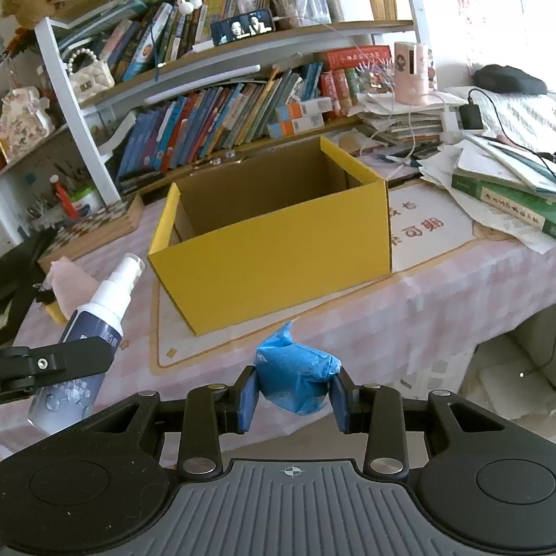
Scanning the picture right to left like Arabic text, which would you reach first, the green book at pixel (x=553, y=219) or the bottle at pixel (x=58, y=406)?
The green book.
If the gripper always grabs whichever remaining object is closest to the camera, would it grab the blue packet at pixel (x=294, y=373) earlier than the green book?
Yes.
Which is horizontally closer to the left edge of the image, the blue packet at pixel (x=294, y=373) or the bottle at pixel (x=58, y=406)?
The bottle.
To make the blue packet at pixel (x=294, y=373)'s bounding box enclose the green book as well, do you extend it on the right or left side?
Right.
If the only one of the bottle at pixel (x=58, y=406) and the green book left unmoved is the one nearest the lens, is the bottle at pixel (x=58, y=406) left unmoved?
Yes.
